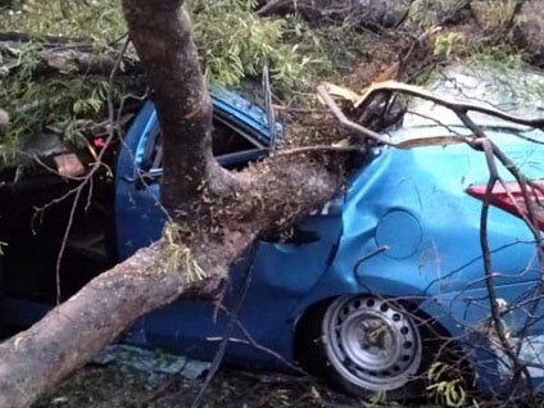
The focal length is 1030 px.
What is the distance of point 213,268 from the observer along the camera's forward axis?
3.65m

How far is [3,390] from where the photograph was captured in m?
2.72

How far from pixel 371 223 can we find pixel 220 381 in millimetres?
1055

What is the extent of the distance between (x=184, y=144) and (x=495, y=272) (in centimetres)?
116

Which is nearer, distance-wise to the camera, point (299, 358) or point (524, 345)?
point (524, 345)

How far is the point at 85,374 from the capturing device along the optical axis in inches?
181

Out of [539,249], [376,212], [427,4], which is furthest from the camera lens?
[427,4]

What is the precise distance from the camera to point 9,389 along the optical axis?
2.74 meters

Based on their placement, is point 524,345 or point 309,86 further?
point 309,86

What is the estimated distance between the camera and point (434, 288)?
12.1ft

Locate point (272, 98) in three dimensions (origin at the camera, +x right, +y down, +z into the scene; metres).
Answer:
(0.00, -0.43, 4.18)

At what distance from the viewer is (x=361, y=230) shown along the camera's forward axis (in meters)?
3.85

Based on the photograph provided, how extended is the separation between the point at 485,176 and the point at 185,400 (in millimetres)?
1553

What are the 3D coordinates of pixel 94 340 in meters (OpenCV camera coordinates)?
(-0.54, 0.41, 3.10)

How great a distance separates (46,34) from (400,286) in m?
1.77

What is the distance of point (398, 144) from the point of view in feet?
12.6

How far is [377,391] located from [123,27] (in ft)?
5.76

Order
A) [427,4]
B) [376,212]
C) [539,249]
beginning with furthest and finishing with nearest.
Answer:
1. [427,4]
2. [376,212]
3. [539,249]

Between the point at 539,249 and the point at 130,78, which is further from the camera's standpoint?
the point at 130,78

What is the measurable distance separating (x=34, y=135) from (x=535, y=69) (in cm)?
224

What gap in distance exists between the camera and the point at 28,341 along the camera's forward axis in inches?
114

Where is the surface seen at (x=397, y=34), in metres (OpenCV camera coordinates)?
(0.55, -0.75, 4.57)

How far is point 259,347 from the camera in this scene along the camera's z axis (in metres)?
3.84
